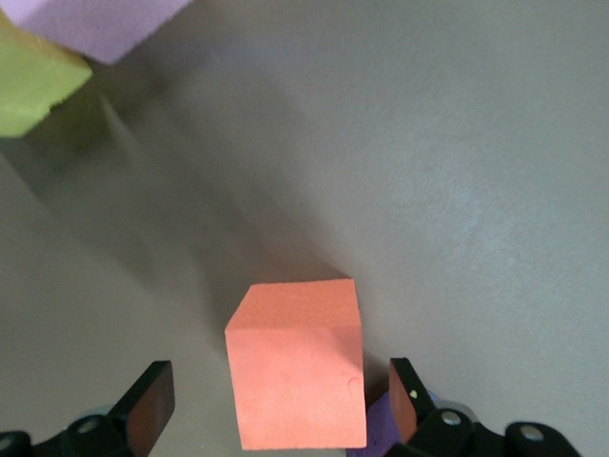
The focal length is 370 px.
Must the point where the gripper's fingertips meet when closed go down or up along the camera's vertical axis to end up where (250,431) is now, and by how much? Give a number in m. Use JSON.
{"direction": "down", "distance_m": 0.030}

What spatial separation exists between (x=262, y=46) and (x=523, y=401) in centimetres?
25.4

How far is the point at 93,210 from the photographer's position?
0.700 feet

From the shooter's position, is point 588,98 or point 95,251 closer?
point 588,98

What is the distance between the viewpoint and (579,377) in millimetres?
215

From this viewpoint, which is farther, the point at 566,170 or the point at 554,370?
the point at 554,370

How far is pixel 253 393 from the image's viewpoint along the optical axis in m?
0.16

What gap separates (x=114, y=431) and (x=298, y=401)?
78mm

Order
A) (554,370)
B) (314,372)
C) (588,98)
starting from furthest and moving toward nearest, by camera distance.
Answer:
(554,370), (588,98), (314,372)

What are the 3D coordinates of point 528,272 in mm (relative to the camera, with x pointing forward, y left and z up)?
(204, -124, -24)

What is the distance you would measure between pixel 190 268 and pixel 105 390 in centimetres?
10.6

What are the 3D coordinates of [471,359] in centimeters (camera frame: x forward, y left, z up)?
(21.7, -9.8, -7.7)

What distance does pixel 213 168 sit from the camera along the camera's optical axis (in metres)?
0.20

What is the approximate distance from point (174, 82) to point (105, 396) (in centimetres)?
20.3

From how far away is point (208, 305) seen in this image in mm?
221

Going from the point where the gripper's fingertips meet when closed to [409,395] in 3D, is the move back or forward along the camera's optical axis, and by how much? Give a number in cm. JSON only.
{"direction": "back", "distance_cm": 4.4}

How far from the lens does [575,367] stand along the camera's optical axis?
0.704 feet

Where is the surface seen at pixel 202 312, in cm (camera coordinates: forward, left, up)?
(22.2, 6.3, -5.0)

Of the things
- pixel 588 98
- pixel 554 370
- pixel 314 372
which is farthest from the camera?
pixel 554 370

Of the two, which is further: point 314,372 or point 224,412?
point 224,412

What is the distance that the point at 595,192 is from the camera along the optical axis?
193mm

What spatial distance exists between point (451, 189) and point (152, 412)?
17.2cm

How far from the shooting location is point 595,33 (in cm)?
17.7

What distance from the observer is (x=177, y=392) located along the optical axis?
23.5 cm

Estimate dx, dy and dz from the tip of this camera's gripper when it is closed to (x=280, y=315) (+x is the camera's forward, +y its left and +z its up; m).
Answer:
(0.003, 0.001, 0.021)

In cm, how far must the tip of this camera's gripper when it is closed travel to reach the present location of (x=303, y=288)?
4.9

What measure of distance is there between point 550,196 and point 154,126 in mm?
217
